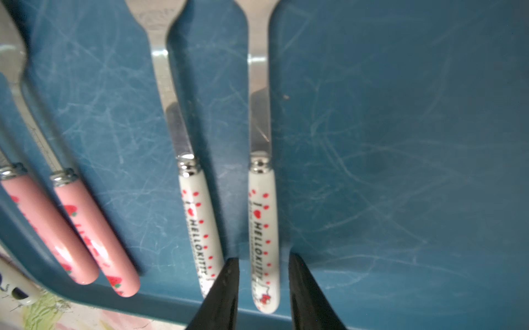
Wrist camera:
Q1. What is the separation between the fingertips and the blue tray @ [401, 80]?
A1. 9.4 centimeters.

